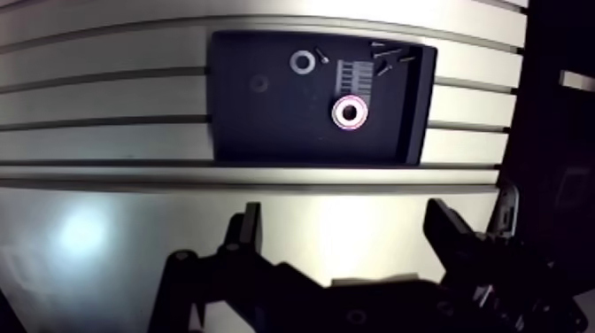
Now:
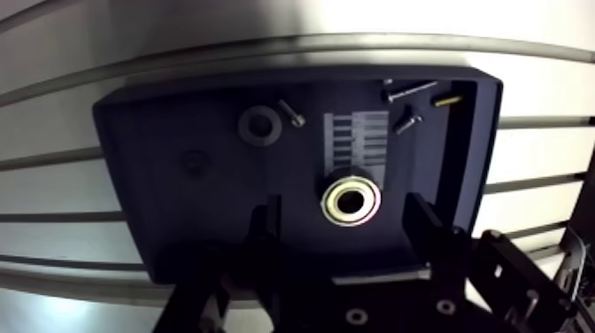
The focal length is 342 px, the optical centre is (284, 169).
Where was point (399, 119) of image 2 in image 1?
[379, 67]
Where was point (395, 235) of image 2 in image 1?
[375, 144]
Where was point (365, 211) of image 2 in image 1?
[357, 120]
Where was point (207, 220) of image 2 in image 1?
[259, 120]
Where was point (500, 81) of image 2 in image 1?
[436, 48]
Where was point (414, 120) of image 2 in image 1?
[388, 68]
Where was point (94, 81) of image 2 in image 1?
[203, 24]
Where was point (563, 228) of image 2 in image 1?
[497, 171]
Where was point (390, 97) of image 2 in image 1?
[375, 55]
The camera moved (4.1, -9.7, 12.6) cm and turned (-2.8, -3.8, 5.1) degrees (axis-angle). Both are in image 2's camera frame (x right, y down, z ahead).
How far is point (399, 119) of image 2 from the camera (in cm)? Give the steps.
Same point in image 1: (379, 67)
Lens distortion: too large to triangulate
Depth by eye ~ 17.8 cm
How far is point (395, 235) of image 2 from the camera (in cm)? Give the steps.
Same point in image 1: (375, 144)
Lens distortion: small
Without the rotation = (375, 144) rotated by (2.8, 3.8, -5.1) degrees = (397, 117)
Parallax in y = 117 - 235 = -118 px
Pixels from centre = 117 - 169 = -52 px
Depth = (focal length * move down - pixels from centre * move ahead) / parallax = (342 * (-9.7) - (-52) * 12.6) / (-118) = (-3317.4 - (-655.2)) / (-118) = -2662.2 / (-118) = 22.6 cm
